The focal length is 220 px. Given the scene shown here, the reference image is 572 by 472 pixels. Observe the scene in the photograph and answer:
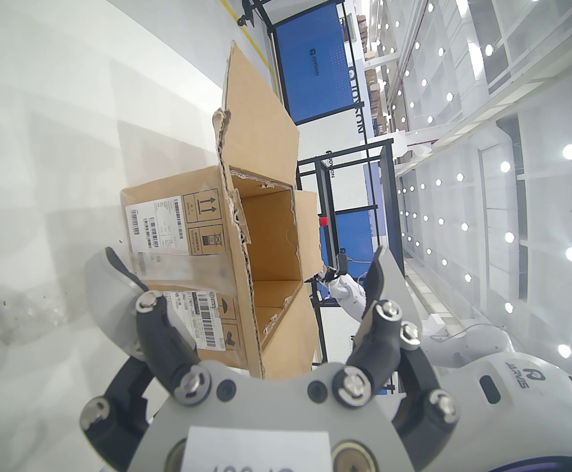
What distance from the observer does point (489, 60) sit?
297.8cm

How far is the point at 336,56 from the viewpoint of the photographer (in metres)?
2.75

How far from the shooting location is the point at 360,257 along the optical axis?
3.15 m

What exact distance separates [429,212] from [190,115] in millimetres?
6641

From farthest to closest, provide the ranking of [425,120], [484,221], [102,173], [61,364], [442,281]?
1. [442,281]
2. [425,120]
3. [484,221]
4. [102,173]
5. [61,364]

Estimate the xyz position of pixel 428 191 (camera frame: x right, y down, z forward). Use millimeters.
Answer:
(4018, -1253, 5387)

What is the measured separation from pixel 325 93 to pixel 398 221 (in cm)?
268.3

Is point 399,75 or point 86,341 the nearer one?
point 86,341

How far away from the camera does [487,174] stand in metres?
3.89

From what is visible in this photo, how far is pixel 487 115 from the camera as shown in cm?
335.4

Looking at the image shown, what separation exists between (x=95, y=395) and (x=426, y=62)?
6343 mm

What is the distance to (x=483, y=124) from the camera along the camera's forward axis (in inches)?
145.59

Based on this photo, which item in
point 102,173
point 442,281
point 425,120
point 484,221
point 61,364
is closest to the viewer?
point 61,364

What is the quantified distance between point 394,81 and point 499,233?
4.01m

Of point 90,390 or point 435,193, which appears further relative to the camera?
point 435,193

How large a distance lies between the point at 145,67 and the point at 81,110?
15.4cm

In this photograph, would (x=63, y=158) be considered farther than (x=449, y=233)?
No

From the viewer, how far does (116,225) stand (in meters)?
0.27

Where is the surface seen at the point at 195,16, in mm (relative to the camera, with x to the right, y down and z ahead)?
(-586, -1676, 1480)

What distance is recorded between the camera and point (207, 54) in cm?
160.0

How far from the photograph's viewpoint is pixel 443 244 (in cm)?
515.5

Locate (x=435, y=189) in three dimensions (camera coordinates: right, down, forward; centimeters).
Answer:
(404.0, -126.0, 516.0)

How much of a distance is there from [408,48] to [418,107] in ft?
4.22
